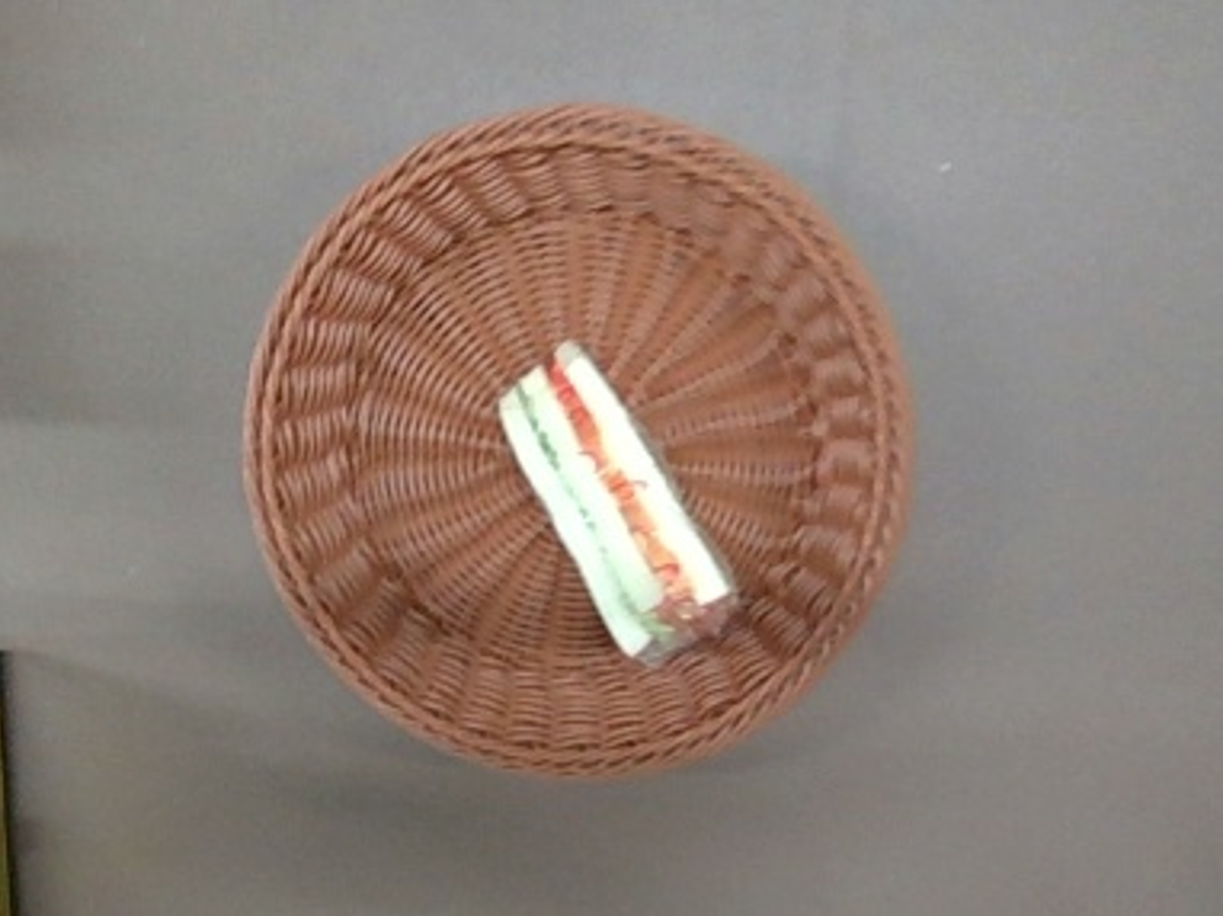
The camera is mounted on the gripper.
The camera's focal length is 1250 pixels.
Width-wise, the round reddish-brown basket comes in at 29.1 cm.
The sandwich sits 51.6 cm from the camera.
